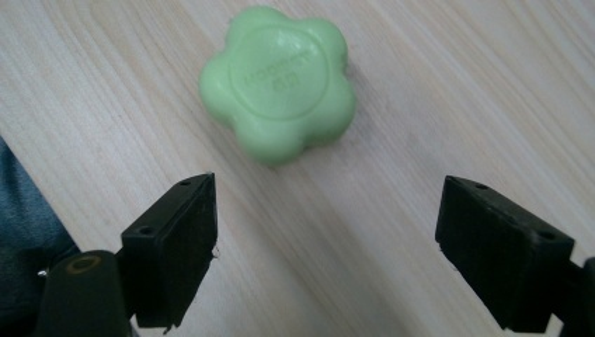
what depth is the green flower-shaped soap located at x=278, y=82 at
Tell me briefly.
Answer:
I'd say 117 mm.
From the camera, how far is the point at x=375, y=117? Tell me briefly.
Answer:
Roughly 154 mm.
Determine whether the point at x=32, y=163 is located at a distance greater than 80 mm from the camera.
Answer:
Yes
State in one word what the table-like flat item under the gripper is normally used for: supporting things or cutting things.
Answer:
Supporting
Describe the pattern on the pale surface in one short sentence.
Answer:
The surface has a light wood-grain pattern of fine diagonal streaks.
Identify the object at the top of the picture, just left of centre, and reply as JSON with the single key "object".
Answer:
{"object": "green flower-shaped soap"}
